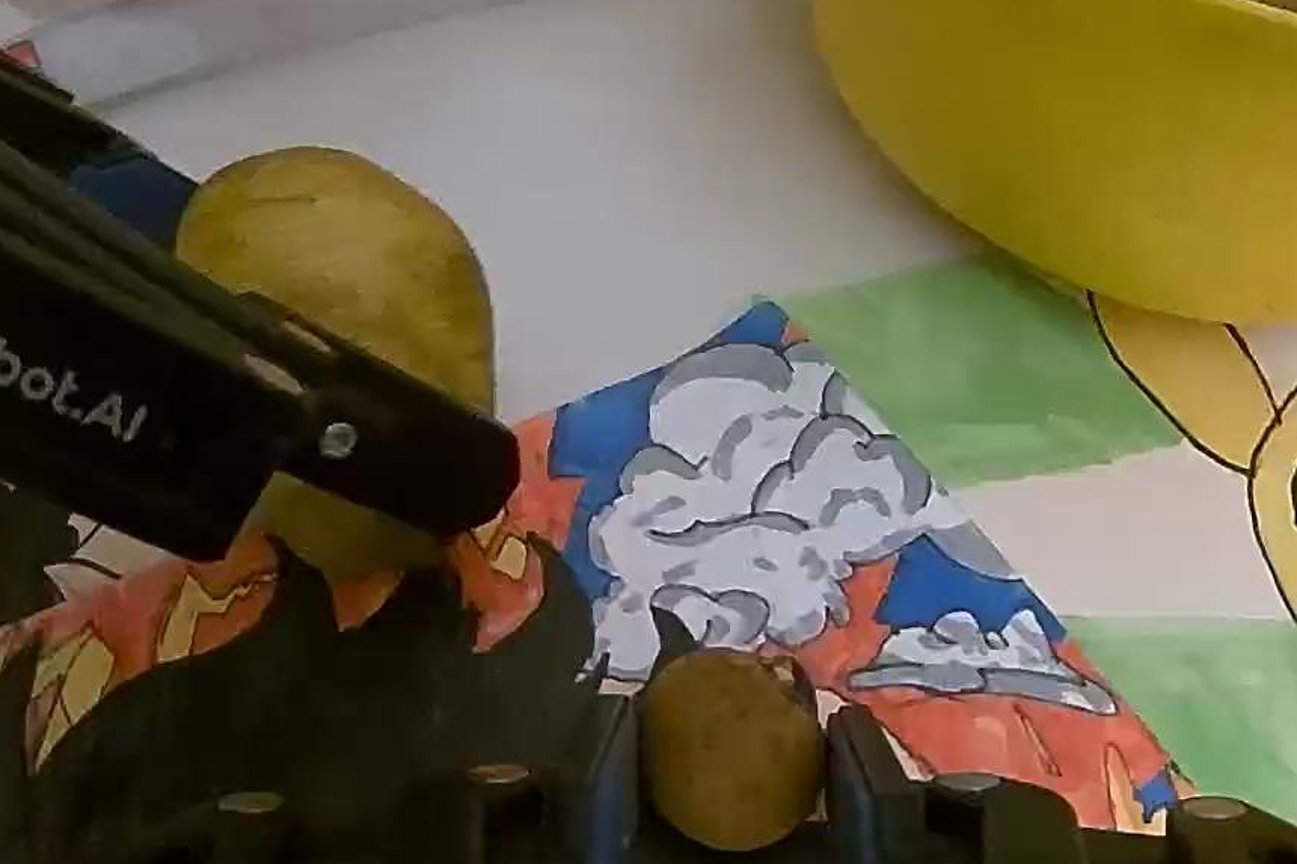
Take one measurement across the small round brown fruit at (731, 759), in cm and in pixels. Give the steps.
Actual span: about 2.8 cm
Edges: (731, 653), (731, 852)
Apparent span = 852 - 653 = 199 px
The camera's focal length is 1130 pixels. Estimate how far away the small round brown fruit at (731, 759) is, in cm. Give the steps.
Depth = focal length * actual span / apparent span = 1130 * 2.8 / 199 = 15.9 cm
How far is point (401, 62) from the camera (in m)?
0.265
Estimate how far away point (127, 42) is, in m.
0.240
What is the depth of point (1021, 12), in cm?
17.5
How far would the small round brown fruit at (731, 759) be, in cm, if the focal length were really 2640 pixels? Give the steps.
Depth = focal length * actual span / apparent span = 2640 * 2.8 / 199 = 37.1 cm
